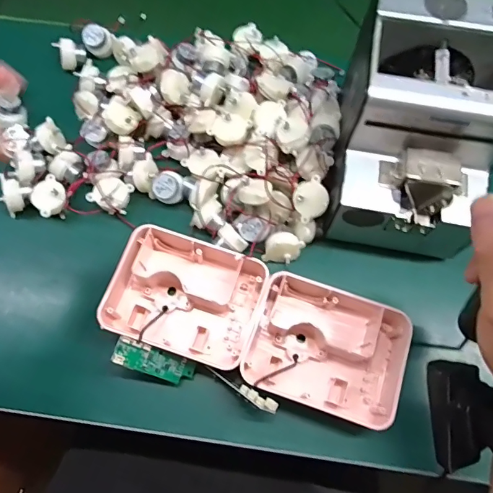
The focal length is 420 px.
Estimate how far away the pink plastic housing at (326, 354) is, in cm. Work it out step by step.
Edges: (256, 324), (403, 376)
Physical span ≈ 13.7 cm
Span in the image = √((403 - 256)² + (376 - 324)²) = 156 px
Distance from the camera = focal length · physical span / span in the image = 420 · 13.7 / 156 = 36.9 cm
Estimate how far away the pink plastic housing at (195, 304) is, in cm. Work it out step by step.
Edges: (113, 273), (254, 322)
Physical span ≈ 13.6 cm
Span in the image = √((254 - 113)² + (322 - 273)²) = 149 px
Distance from the camera = focal length · physical span / span in the image = 420 · 13.6 / 149 = 38.3 cm
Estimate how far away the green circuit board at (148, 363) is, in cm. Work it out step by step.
Edges: (114, 348), (193, 374)
Physical span ≈ 7.1 cm
Span in the image = √((193 - 114)² + (374 - 348)²) = 83 px
Distance from the camera = focal length · physical span / span in the image = 420 · 7.1 / 83 = 35.9 cm
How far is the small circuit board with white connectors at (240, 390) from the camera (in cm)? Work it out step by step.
Edges: (204, 367), (278, 406)
Physical span ≈ 6.9 cm
Span in the image = √((278 - 204)² + (406 - 367)²) = 84 px
Distance from the camera = focal length · physical span / span in the image = 420 · 6.9 / 84 = 34.5 cm
